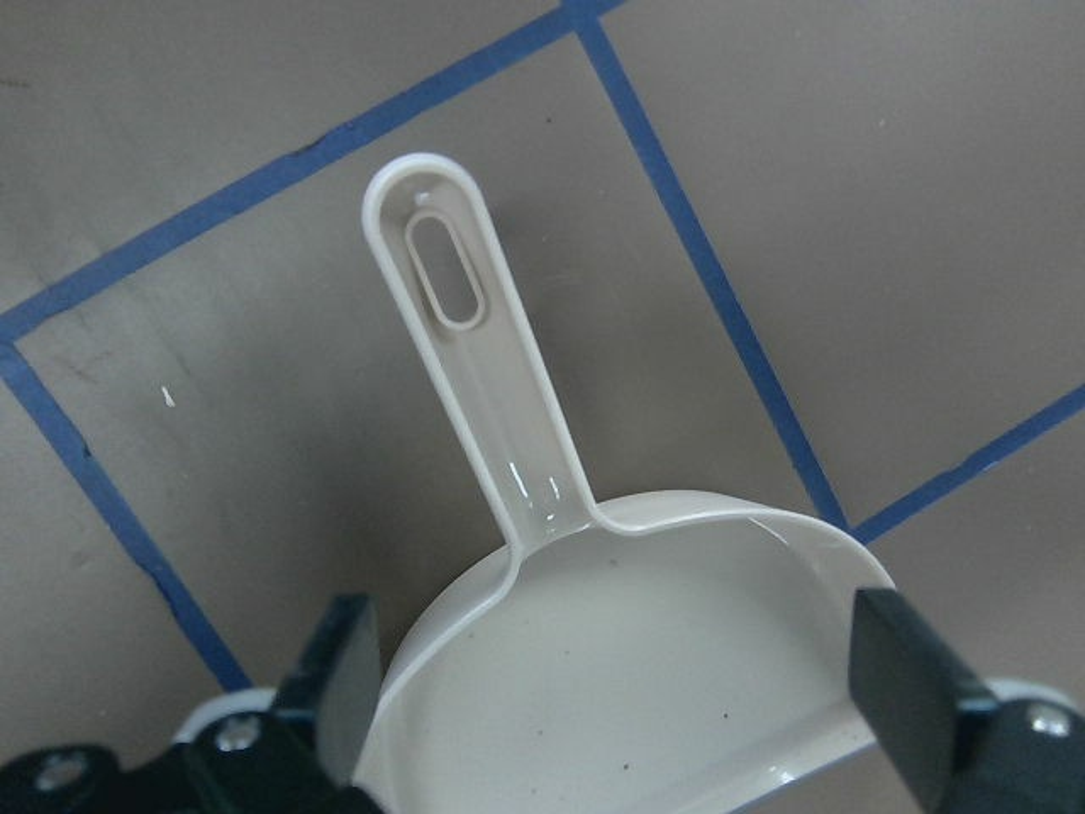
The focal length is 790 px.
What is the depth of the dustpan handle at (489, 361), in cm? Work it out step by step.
Physical span ≈ 15.5 cm
Edge pixels: (398, 159), (568, 533)
Apparent span = √((568 − 398)² + (533 − 159)²) = 411 px
Depth = focal length × physical span ÷ apparent span = 790 × 15.5 ÷ 411 = 29.8 cm
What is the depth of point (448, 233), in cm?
29.3
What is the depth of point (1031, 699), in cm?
10.1
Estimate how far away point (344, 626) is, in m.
0.13
